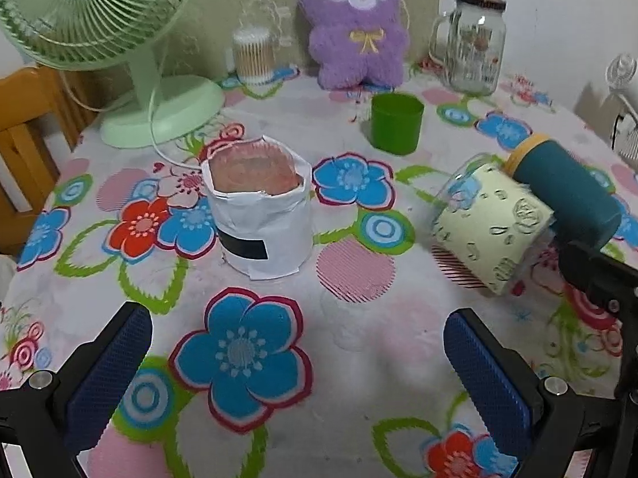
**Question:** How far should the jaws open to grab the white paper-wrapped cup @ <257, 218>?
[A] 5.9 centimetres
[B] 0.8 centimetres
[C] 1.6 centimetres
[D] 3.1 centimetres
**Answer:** [A]

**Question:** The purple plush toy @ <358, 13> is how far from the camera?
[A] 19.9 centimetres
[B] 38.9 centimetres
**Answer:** [B]

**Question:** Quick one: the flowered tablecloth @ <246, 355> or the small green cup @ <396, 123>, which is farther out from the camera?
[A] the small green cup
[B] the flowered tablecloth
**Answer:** [A]

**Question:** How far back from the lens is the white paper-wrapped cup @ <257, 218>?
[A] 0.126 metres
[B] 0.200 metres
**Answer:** [B]

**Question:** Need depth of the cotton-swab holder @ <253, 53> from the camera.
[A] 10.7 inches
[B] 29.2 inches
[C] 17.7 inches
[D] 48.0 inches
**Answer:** [C]

